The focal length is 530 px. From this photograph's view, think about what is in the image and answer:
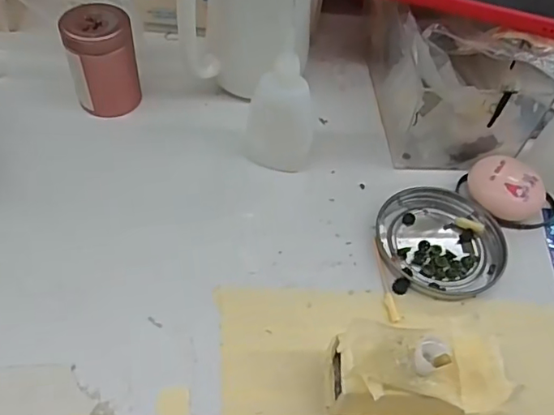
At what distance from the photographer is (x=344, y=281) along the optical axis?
12.26 inches

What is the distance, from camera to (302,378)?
27.4 centimetres

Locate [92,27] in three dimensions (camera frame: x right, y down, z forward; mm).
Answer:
(-119, -116, 341)

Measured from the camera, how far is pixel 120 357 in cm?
27.3

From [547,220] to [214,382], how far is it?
0.804 ft

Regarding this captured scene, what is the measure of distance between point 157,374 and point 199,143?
16.7 centimetres

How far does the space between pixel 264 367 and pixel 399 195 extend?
148mm

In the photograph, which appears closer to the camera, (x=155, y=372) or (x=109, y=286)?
(x=155, y=372)

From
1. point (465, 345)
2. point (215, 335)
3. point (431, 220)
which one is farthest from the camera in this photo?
point (431, 220)

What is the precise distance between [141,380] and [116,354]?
0.066 feet

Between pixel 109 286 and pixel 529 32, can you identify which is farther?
pixel 529 32

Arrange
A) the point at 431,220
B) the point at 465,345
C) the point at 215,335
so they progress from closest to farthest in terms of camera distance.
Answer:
the point at 465,345
the point at 215,335
the point at 431,220

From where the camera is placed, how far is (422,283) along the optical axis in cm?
31.2

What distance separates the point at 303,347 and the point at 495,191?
16.2 centimetres

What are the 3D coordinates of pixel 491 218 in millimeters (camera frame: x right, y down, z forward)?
(137, 7, 338)

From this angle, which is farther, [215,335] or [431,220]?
[431,220]

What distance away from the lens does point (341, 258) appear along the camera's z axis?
0.321 m

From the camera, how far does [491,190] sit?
340mm

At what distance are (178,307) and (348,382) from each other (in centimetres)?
10.5

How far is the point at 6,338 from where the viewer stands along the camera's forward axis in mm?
278

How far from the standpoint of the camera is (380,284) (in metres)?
0.311

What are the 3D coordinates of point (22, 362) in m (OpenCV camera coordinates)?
(-0.130, 0.079, 0.270)

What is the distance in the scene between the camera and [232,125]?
383 mm
